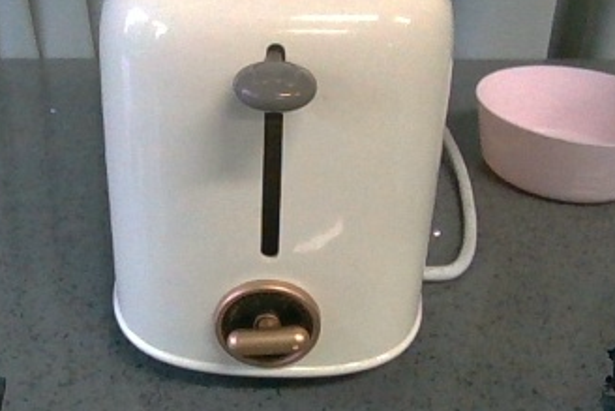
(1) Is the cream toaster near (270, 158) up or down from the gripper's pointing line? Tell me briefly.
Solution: Move the gripper down.
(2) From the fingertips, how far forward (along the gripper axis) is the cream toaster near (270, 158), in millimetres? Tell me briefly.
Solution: About 138 millimetres along the axis.
